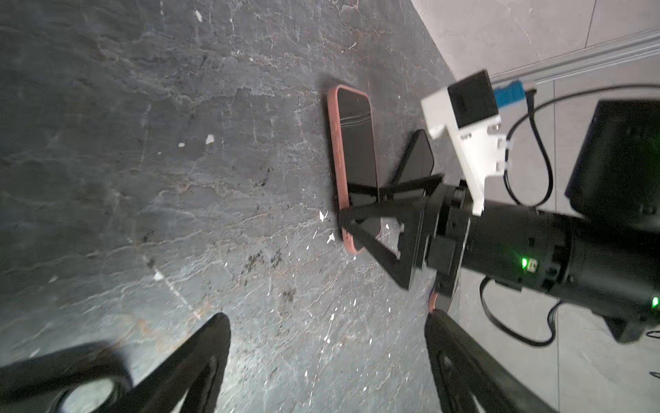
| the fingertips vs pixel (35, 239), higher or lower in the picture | lower |
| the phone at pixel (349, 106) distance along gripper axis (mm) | 182 |
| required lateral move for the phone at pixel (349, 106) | right |
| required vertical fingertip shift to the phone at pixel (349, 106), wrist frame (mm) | up: 59 |
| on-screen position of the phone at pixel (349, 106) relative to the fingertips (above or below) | above |
